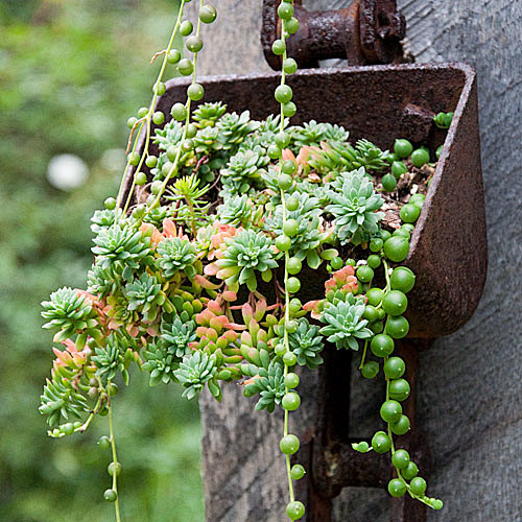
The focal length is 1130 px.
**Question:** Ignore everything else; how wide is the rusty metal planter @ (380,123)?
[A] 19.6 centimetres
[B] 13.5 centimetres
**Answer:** B

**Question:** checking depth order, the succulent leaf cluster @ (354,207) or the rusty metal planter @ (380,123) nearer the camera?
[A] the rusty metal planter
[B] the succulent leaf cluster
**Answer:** B

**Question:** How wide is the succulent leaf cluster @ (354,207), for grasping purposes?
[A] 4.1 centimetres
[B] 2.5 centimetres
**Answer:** B

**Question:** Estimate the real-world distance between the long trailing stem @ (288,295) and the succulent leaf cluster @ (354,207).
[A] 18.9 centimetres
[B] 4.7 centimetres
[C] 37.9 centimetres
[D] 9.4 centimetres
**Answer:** B

